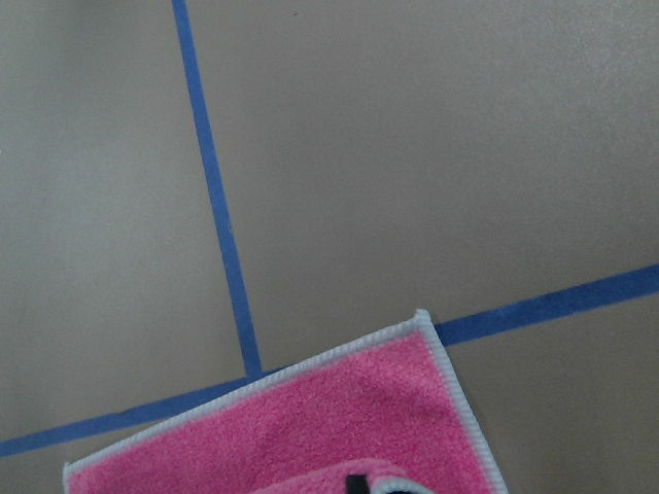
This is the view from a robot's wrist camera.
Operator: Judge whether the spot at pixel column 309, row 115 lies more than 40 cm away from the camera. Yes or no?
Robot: no
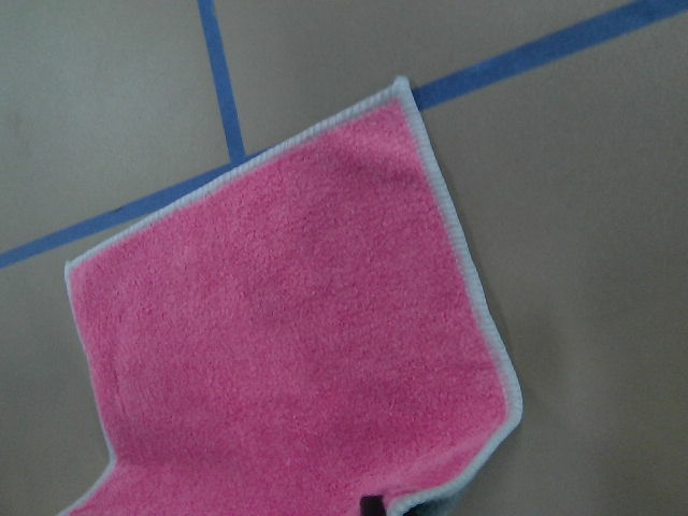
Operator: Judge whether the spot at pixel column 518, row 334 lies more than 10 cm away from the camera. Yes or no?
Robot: yes
